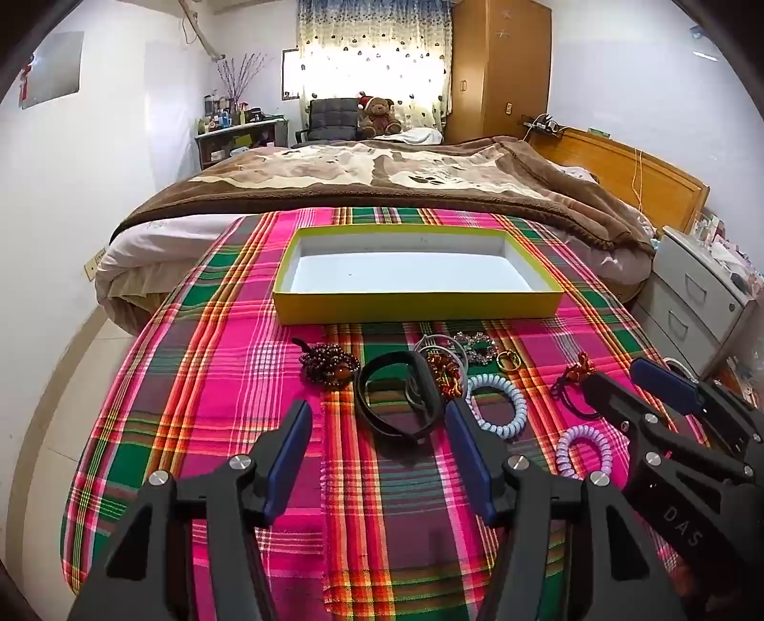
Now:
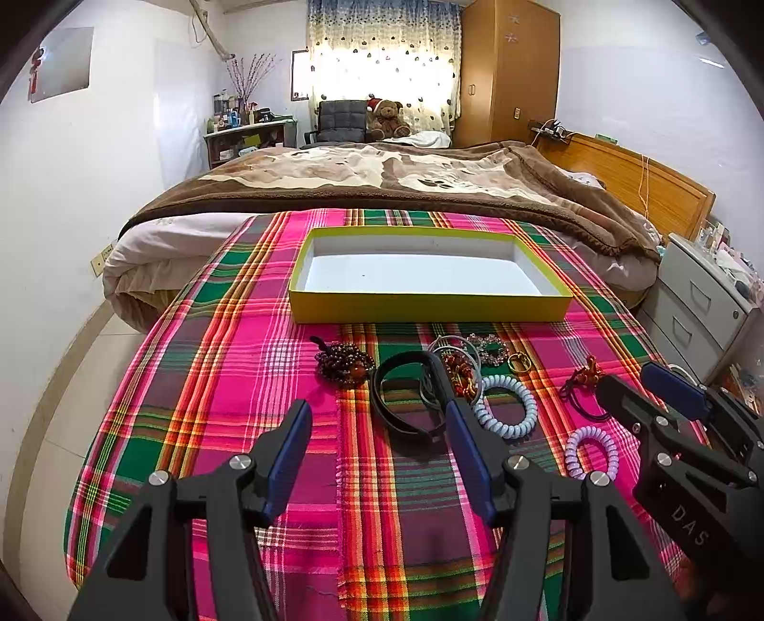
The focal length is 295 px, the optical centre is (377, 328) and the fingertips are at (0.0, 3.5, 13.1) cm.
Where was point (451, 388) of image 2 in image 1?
[437, 388]
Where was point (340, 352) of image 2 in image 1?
[324, 354]
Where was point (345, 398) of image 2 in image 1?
[329, 400]
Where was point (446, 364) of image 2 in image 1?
[432, 364]
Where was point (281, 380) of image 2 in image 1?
[267, 383]
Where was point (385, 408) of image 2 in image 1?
[369, 410]
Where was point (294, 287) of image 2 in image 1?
[279, 289]
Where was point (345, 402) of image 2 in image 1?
[329, 404]
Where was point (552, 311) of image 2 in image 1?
[543, 307]
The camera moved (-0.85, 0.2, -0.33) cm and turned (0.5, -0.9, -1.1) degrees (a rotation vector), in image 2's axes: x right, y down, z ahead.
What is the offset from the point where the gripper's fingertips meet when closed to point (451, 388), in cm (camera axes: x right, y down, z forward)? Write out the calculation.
In image 1: (437, 388)
Lens distortion: too large to triangulate
Estimated depth ~ 17.9 cm
Right of the camera ~ 4.7 cm
Down from the camera ~ 3.7 cm
From the fingertips = (right, down, depth) - fingertips = (4.7, 3.7, 17.9) - (0.0, 3.5, 13.1) = (4.7, 0.2, 4.8) cm
Between the fingers? no
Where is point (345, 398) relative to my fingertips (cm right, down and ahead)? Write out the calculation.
In image 1: (329, 400)
Lens distortion: too large to triangulate
Estimated depth ~ 20.2 cm
Right of the camera = (x - centre x) * depth / focal length = (345 - 377) * 20.2 / 295 = -2.2 cm
Down from the camera = (y - centre y) * depth / focal length = (398 - 328) * 20.2 / 295 = 4.8 cm
From the fingertips = (right, down, depth) - fingertips = (-2.2, 4.8, 20.2) - (0.0, 3.5, 13.1) = (-2.2, 1.3, 7.1) cm
Between the fingers? no
